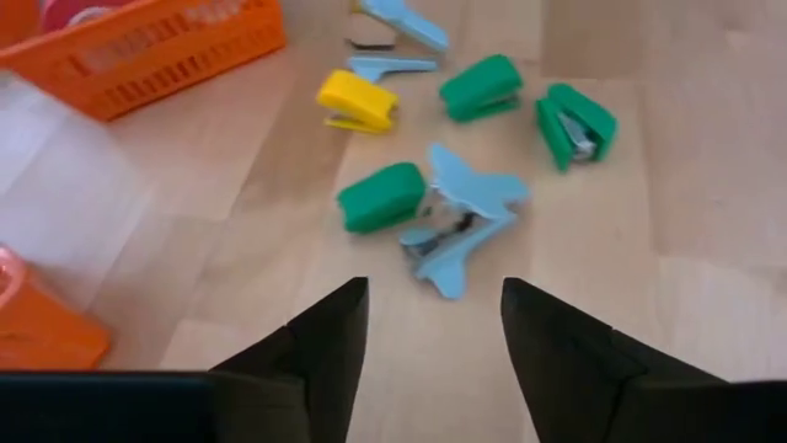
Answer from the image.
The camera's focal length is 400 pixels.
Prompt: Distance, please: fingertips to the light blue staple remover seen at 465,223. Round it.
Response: 6 centimeters

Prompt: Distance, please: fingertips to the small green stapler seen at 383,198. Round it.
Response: 7 centimeters

